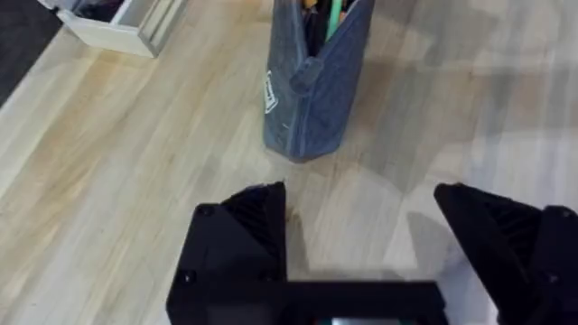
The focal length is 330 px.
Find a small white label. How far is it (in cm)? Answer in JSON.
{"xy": [272, 100], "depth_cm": 30.4}
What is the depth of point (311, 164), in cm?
32.7
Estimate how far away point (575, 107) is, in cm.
30.7
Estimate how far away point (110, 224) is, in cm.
33.7
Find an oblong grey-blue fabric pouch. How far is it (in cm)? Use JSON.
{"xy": [312, 81], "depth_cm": 25.9}
